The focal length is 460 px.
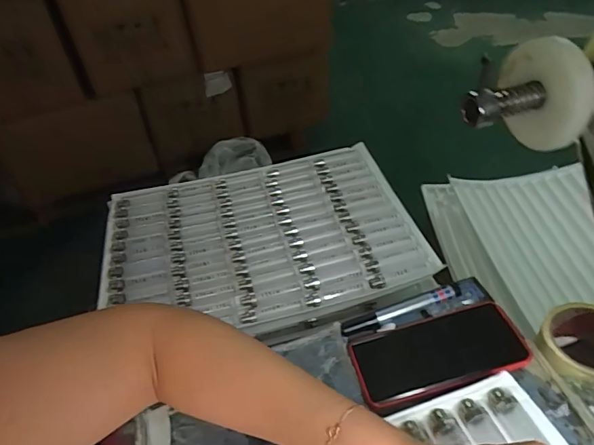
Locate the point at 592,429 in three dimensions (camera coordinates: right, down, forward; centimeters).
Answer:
(24.3, 17.0, 37.9)

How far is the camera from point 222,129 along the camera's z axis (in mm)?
1750

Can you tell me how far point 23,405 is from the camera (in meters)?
0.255

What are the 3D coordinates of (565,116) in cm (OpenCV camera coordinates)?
(18.4, -7.3, 31.7)

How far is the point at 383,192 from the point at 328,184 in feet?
0.311

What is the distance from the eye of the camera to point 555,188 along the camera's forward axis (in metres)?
1.039

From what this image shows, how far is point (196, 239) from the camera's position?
2.345ft

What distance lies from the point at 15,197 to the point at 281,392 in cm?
170.0

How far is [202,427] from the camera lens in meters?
0.438

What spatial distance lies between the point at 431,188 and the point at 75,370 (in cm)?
99.2

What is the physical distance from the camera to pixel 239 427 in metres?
0.306

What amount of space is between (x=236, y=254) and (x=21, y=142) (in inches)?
48.21

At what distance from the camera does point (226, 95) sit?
169.4cm

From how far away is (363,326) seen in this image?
0.491 metres

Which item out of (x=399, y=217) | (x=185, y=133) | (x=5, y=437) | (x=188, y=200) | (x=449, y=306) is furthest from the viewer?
(x=185, y=133)

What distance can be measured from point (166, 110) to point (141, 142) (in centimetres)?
14.8

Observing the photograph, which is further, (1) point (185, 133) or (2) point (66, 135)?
(1) point (185, 133)

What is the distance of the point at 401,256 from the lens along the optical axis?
63.8 centimetres

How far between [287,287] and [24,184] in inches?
55.03

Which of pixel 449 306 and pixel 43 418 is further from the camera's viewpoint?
pixel 449 306

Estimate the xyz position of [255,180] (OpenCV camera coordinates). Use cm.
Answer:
(-7.3, -7.5, 81.9)

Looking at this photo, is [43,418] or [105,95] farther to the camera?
[105,95]

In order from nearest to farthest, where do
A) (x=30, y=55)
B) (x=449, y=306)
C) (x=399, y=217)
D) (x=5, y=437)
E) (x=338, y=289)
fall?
(x=5, y=437) < (x=449, y=306) < (x=338, y=289) < (x=399, y=217) < (x=30, y=55)
